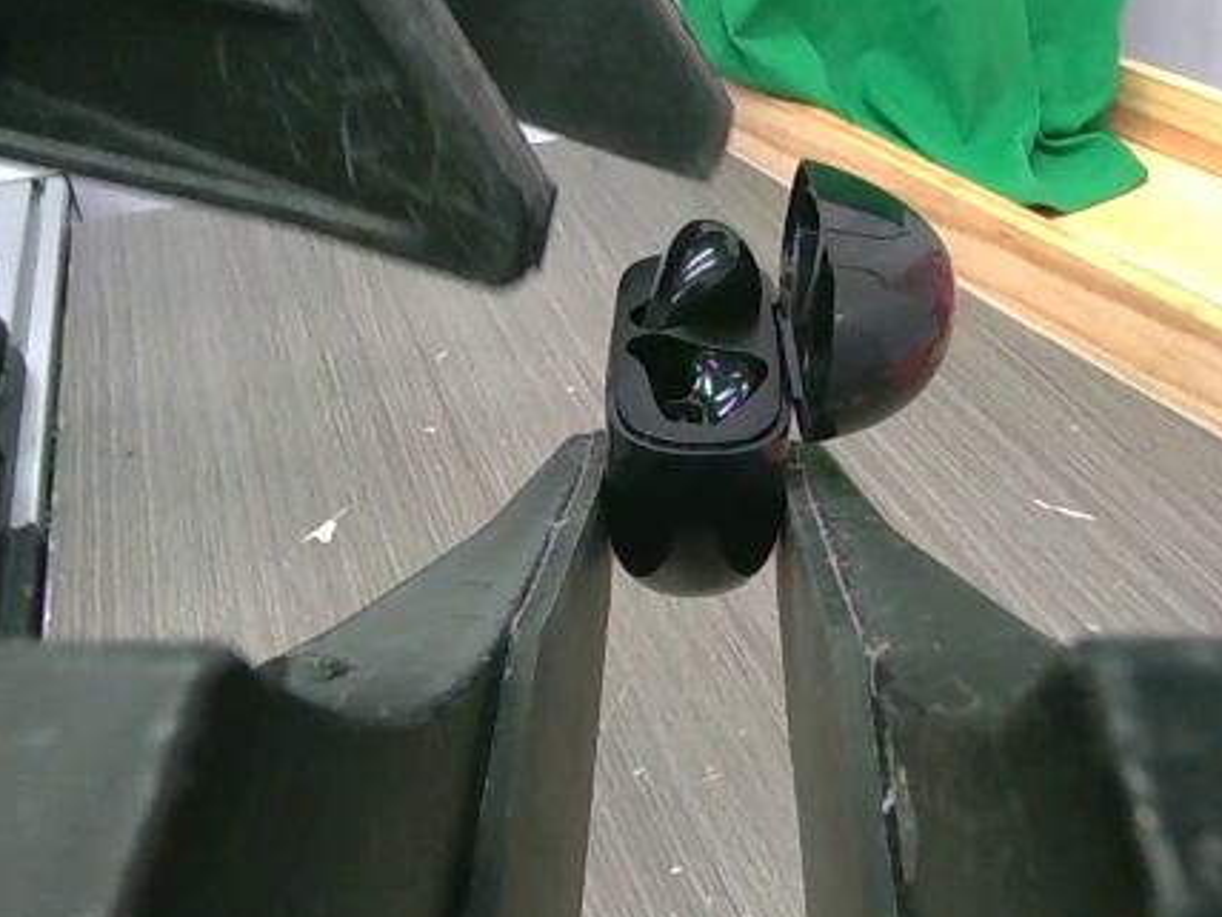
Estimate the earbud located at [709, 284]'s real width, not how big it looks in the image.
[A] 2.5 centimetres
[B] 1.3 centimetres

B

Straight-line distance, the earbud located at [709, 284] to the glossy black rounded charging case located at [735, 364]?
[A] 2.6 centimetres
[B] 1.2 centimetres

B

